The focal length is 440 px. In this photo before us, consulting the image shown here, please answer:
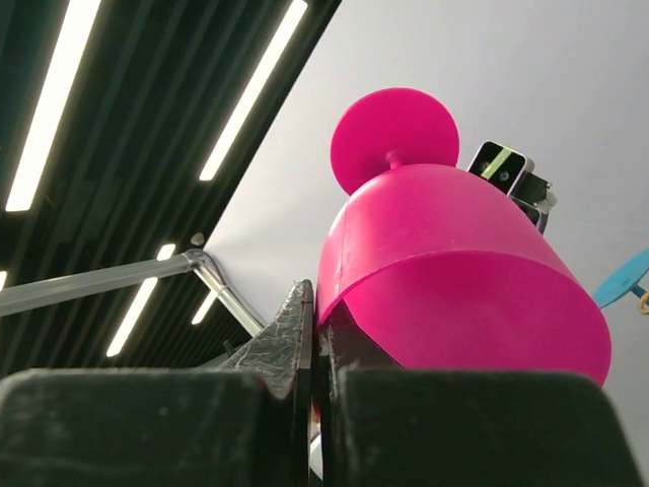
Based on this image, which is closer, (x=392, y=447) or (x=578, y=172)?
(x=392, y=447)

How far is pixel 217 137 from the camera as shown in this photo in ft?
8.20

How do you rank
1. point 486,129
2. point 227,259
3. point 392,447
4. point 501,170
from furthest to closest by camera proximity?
point 227,259 > point 486,129 > point 501,170 > point 392,447

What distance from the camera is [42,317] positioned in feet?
8.42

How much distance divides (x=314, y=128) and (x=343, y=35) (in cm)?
17.0

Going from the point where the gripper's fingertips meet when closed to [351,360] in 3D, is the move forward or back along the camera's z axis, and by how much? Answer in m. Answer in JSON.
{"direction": "back", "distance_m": 0.067}

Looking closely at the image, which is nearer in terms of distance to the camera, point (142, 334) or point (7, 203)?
point (7, 203)

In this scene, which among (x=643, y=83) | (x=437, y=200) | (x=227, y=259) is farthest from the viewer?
(x=227, y=259)

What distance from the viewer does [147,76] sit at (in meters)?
1.97

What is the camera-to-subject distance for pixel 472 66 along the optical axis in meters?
0.68

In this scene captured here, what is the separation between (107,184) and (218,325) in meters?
2.16

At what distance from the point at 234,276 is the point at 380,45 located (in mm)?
567

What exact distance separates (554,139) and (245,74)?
6.610 feet

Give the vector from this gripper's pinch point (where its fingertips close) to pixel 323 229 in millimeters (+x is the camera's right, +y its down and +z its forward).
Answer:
(1, -44, 709)

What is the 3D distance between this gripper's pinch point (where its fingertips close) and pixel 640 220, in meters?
0.64

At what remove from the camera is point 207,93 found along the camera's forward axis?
227.1cm

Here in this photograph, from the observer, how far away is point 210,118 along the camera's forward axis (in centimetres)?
238.2

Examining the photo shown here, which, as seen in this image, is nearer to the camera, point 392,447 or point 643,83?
point 392,447

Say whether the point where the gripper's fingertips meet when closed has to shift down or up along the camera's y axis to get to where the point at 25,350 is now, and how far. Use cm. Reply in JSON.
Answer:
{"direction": "down", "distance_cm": 62.9}

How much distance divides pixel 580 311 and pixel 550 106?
0.62 m

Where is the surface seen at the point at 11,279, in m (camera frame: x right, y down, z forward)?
(-1.499, 0.173, 2.088)

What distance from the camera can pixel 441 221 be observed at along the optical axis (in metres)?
0.11

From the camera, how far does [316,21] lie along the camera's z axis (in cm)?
248.3

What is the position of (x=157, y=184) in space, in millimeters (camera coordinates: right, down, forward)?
(-908, -322, 2386)

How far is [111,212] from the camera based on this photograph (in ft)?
7.45

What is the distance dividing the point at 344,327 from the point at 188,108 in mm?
2356

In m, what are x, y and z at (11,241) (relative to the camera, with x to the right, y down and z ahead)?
(-1.429, -0.007, 1.991)
